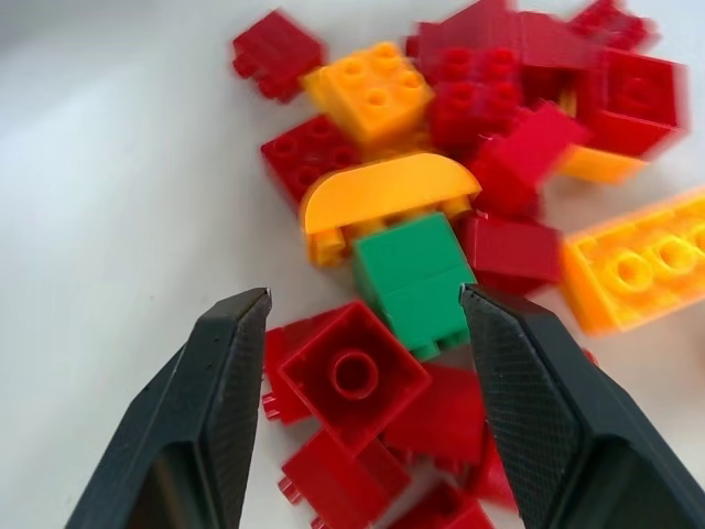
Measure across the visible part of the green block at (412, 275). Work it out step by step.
True span ≈ 3.9 cm
Endpoints: (390, 229), (446, 345)
Apparent span = sqrt((446 - 390)^2 + (345 - 229)^2) = 129 px
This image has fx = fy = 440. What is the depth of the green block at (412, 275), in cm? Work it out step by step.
Distance = focal length * true span / apparent span = 440 * 3.9 / 129 = 13.3 cm
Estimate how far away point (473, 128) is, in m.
0.15
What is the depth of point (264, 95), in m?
0.18
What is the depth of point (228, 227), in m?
0.16
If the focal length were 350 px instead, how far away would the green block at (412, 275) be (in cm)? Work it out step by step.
Distance = focal length * true span / apparent span = 350 * 3.9 / 129 = 10.6 cm
